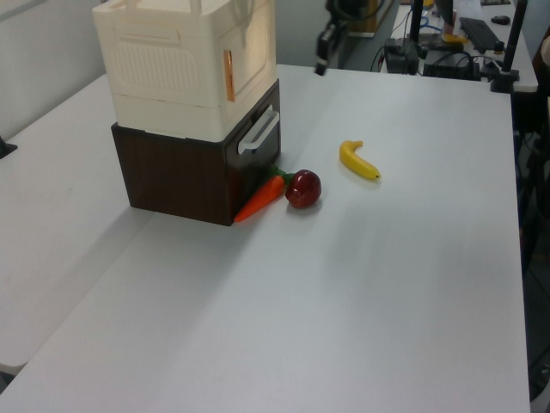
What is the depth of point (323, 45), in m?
1.004
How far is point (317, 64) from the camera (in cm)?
106.9
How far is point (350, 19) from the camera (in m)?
0.985
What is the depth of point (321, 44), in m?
1.004
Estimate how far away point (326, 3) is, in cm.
99.5
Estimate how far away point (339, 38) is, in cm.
102.1
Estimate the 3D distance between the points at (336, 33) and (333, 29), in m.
0.011
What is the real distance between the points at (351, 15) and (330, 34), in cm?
5.2
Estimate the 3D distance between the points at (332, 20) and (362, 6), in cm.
6.0
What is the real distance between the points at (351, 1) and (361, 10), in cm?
3.2
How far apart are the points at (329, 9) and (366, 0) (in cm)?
7.0
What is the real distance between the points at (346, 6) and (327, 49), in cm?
8.4
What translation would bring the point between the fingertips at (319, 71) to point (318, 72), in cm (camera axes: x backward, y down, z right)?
0.6, 0.3, -0.2
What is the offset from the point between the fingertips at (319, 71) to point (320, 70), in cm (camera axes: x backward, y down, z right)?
1.8, 0.1, 0.0
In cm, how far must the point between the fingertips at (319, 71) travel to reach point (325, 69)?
1.9
